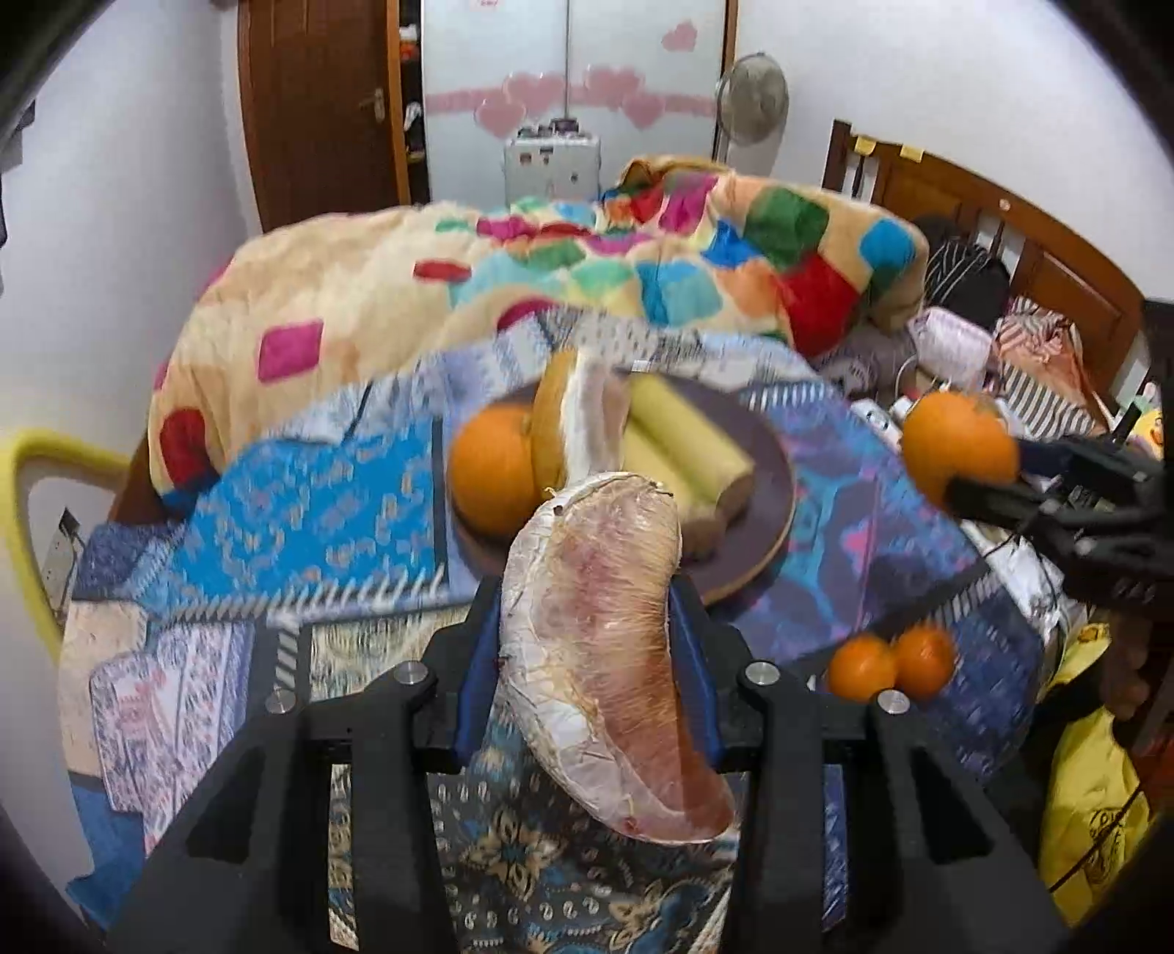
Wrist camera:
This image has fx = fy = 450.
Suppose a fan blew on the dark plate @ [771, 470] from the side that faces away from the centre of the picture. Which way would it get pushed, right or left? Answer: left
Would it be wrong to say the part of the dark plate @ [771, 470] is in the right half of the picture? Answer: no
